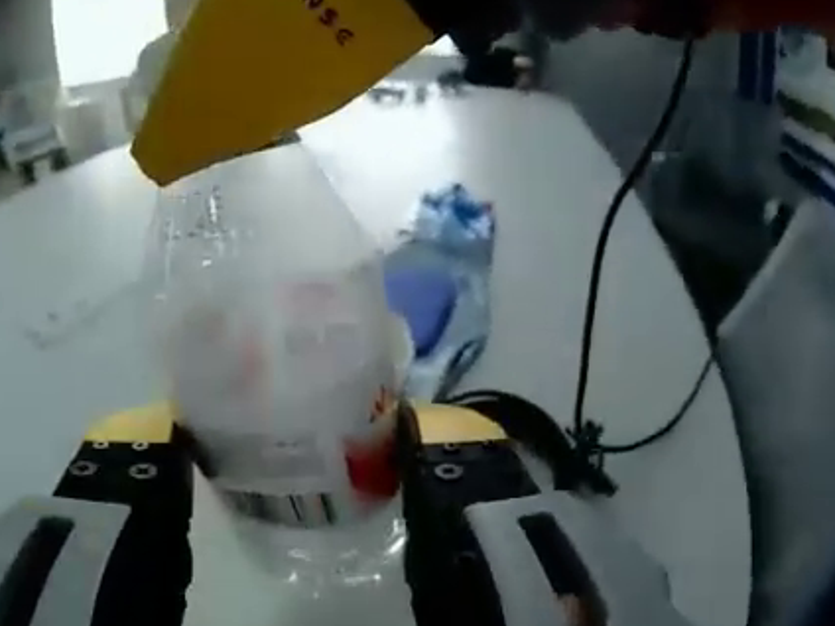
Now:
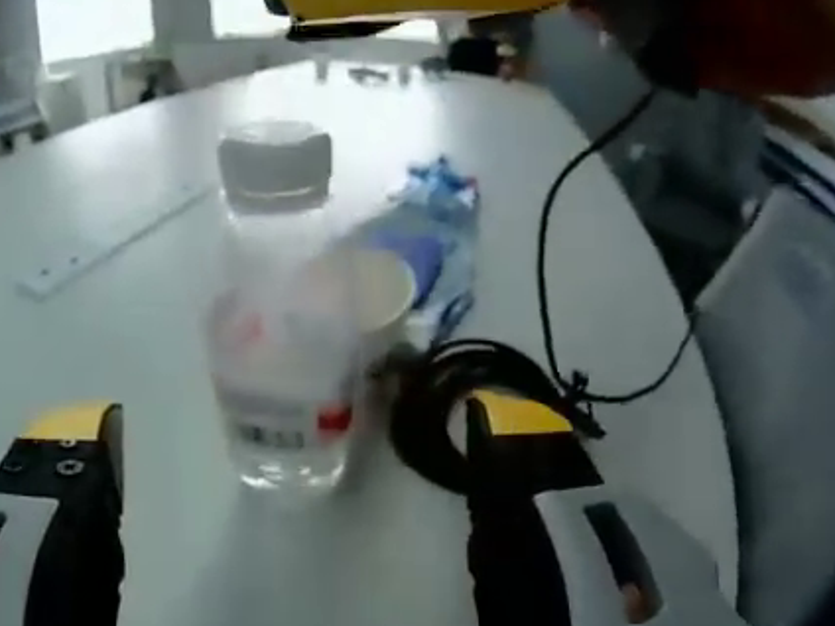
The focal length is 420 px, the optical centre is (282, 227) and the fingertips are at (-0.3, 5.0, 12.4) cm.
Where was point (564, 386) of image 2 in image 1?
[575, 438]
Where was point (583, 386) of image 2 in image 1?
[595, 436]
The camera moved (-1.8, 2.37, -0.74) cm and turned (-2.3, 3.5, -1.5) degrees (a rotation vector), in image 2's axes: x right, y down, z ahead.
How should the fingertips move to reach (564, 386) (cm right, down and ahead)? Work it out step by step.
In image 1: (575, 438)
Lens distortion: too large to triangulate
Depth ≈ 21.4 cm
Right of the camera ≈ 18.3 cm
Down from the camera ≈ 10.4 cm
From the fingertips = (right, down, depth) - fingertips = (18.3, 10.4, 21.4) - (-0.3, 5.0, 12.4) = (18.6, 5.4, 9.0) cm
Between the fingers? no
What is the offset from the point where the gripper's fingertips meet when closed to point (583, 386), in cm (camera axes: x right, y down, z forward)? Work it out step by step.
In image 1: (595, 436)
Lens distortion: too large to triangulate
Depth ≈ 20.3 cm
Right of the camera ≈ 19.3 cm
Down from the camera ≈ 10.2 cm
From the fingertips = (right, down, depth) - fingertips = (19.3, 10.2, 20.3) - (-0.3, 5.0, 12.4) = (19.6, 5.2, 7.9) cm
Between the fingers? no
